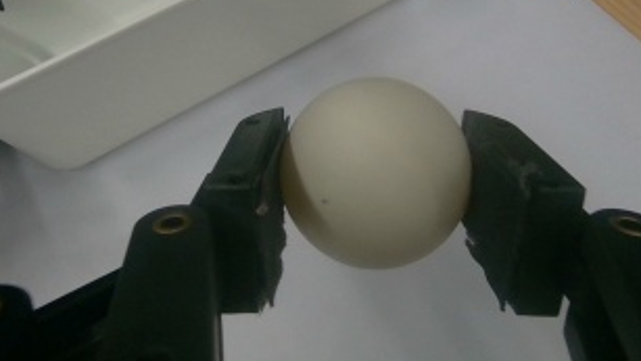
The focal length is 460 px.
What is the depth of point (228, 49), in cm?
24.7
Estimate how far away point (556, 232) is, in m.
0.072
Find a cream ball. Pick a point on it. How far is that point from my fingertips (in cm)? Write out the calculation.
Where the fingertips would meet: at (363, 149), depth ≈ 11.2 cm
Cream ball: at (372, 172), depth ≈ 8.3 cm
Forward = object depth - fingertip depth = 8.3 - 11.2 = -2.9 cm
Right of the fingertips ≈ 0.0 cm
Down from the fingertips ≈ 0.3 cm
Total distance = √(forward² + right² + down²) = √((-2.9)² + 0.0² + 0.3²) = 2.9 cm
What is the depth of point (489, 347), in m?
0.227
